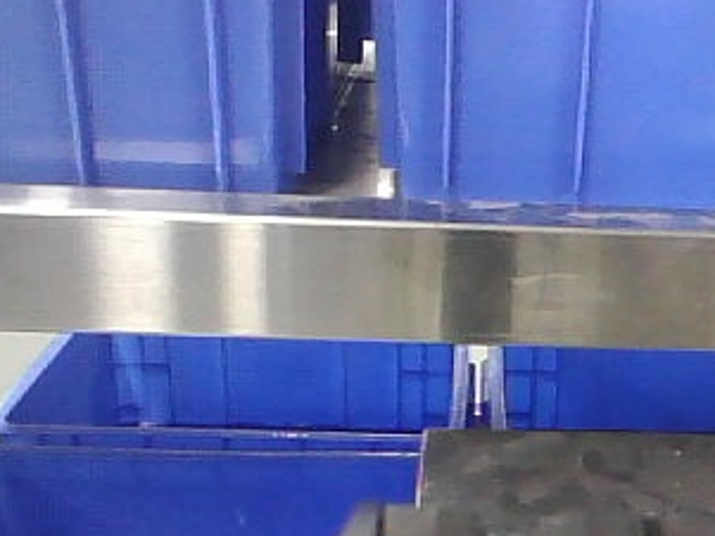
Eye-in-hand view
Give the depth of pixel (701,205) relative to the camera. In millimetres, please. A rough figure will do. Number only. 575
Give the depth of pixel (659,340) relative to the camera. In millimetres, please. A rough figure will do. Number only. 532
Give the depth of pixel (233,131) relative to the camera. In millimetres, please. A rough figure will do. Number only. 573
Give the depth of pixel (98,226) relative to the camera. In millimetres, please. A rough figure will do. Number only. 539
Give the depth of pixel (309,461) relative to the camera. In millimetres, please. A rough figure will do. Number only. 1011
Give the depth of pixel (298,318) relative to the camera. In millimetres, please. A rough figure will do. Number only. 546
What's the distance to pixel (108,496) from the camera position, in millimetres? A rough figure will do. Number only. 1037
